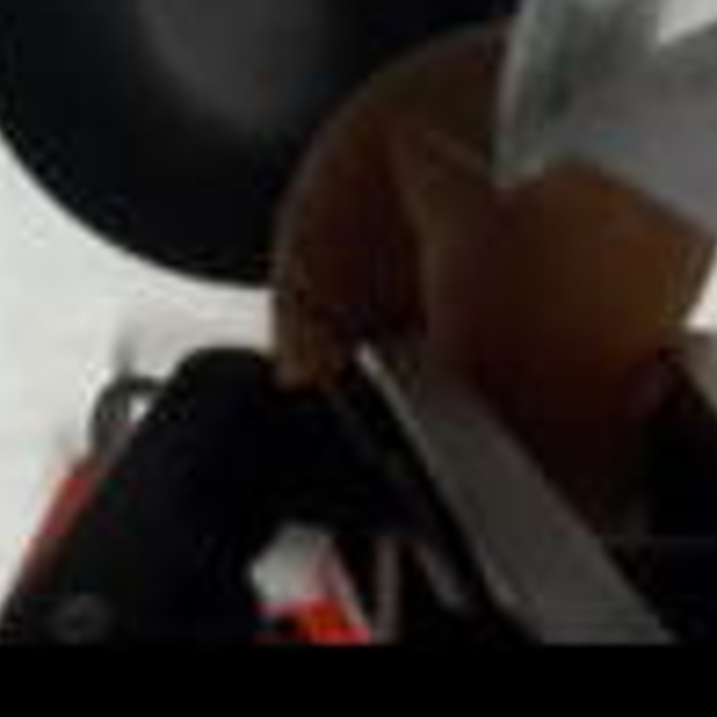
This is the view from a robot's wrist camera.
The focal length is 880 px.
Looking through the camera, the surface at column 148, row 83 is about 293 millimeters away.
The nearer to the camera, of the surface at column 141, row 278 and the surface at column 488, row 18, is the surface at column 488, row 18.
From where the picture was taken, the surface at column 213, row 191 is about 292 millimeters away.
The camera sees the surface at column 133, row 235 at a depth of 268 millimeters.
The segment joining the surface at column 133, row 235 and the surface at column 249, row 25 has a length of 87 millimeters.
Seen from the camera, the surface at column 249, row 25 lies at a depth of 291 millimeters.
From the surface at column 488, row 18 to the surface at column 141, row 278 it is 162 millimeters.
